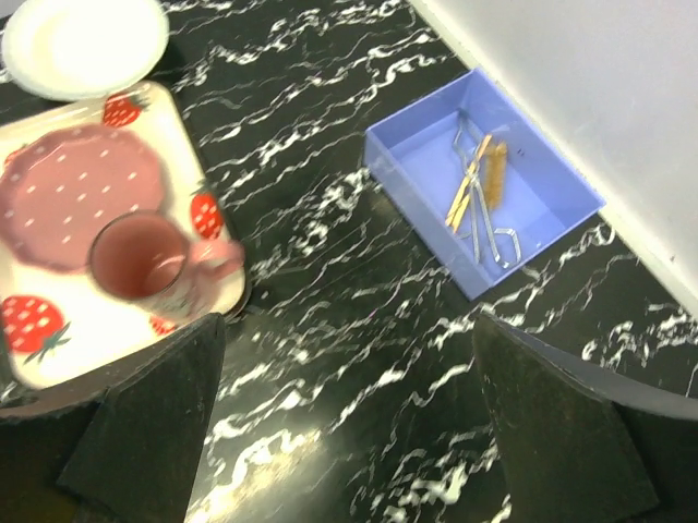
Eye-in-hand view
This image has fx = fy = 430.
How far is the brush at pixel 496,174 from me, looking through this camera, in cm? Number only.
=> 53.5
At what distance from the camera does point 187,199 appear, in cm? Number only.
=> 52.6
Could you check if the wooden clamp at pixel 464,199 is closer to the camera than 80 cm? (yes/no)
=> Yes
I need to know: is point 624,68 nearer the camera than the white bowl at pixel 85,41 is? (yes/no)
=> Yes
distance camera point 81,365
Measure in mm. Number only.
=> 457
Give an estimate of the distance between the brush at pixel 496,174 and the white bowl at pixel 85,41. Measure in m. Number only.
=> 0.576
